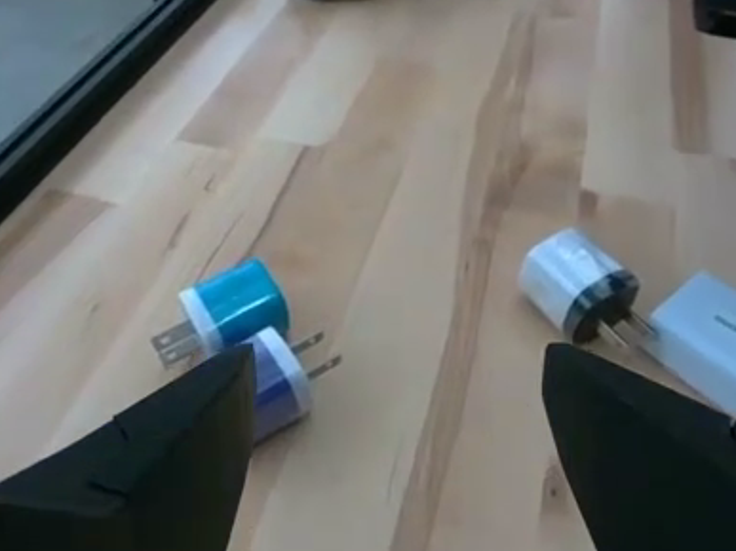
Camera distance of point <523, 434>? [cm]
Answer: 22.6 cm
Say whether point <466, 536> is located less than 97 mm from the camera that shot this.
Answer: No
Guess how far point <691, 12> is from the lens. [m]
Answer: 0.415 m
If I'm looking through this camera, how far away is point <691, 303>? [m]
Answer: 0.232 m
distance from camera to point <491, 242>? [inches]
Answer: 11.3 in
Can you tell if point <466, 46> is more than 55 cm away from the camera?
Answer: No
